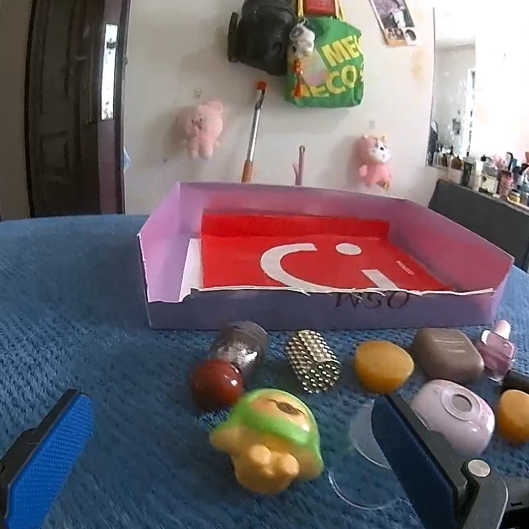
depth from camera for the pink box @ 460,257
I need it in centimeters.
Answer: It's about 30.1 centimeters away.
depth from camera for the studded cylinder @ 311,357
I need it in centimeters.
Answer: It's about 17.9 centimeters away.
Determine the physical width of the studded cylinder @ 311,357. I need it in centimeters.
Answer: 2.4 centimeters, roughly.
